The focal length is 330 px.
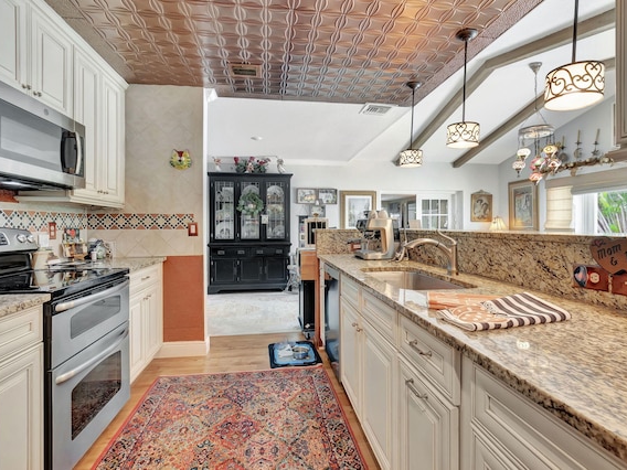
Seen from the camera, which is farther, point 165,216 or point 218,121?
point 218,121

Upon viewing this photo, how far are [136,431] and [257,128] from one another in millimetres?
3991

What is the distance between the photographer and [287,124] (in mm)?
4663

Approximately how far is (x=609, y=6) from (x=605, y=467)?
4.26 meters

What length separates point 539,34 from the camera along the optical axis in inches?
134

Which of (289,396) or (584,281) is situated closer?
(584,281)

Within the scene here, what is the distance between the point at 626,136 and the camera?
812 mm

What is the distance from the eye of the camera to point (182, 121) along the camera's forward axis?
2.98m

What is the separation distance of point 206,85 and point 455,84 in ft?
11.1

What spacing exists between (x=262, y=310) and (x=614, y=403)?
430cm

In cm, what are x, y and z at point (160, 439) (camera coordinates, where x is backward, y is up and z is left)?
(-181, -113, 84)

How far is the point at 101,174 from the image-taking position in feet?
8.18

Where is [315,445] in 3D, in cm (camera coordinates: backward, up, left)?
(-174, -113, -1)

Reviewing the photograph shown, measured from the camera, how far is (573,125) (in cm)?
543

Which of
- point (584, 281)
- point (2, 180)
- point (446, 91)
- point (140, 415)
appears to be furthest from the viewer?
point (446, 91)

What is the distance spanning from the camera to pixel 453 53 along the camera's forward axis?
2.33 m

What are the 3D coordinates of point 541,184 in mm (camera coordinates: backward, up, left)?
(-6067, 952, -4330)

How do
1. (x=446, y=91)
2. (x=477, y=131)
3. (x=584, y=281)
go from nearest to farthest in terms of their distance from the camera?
1. (x=584, y=281)
2. (x=477, y=131)
3. (x=446, y=91)

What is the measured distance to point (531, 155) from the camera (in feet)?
20.7

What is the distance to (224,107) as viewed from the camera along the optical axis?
163 inches

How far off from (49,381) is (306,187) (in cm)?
546

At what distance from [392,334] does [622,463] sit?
0.87 meters

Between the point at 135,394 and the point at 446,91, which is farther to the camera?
the point at 446,91
